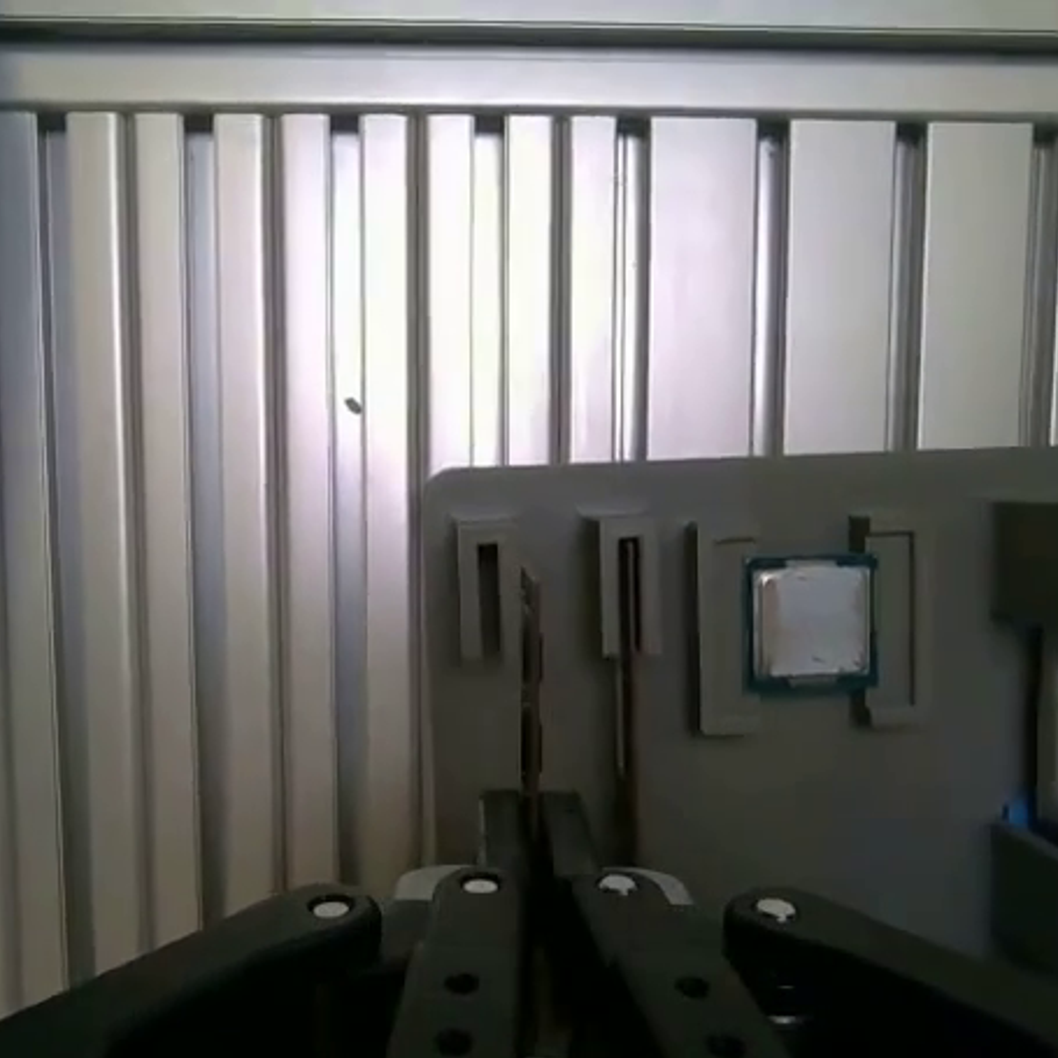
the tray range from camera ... 25.7cm
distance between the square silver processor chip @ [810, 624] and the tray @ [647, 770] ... 6.0cm
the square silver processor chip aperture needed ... 3.4cm
